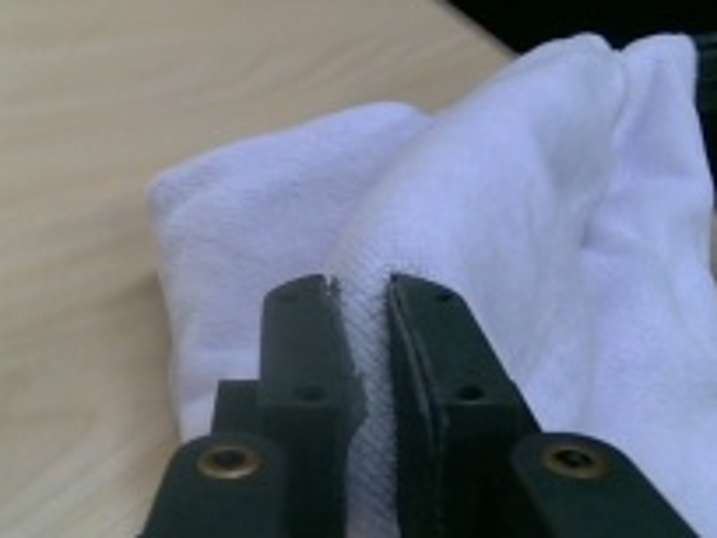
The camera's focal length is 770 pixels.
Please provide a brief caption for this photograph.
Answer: A dark gripper holds a fold of pale fabric above a light wood-grain surface.
What's the distance from my viewpoint to the surface at 93,226 (cm)? Reply in plain English.
Answer: It's about 25.7cm away.
Looking at this photo, what's the depth of the surface at 237,518 (cm)? Reply in plain English.
Answer: 6.1cm from the camera.
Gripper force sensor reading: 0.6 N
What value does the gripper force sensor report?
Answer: 0.6 N
Give me the direct distance from the towel at 521,223 to the surface at 304,465. Answer in cm. Reply in plain English.
Answer: Estimated: 9.2cm.
How far off is the towel at 521,223 from whoever took this picture (cm)? Reply in plain English.
Answer: The camera is 15.7cm from the towel at 521,223.
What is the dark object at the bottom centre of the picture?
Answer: A robotic gripper
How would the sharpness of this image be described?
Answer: Soft and slightly blurry
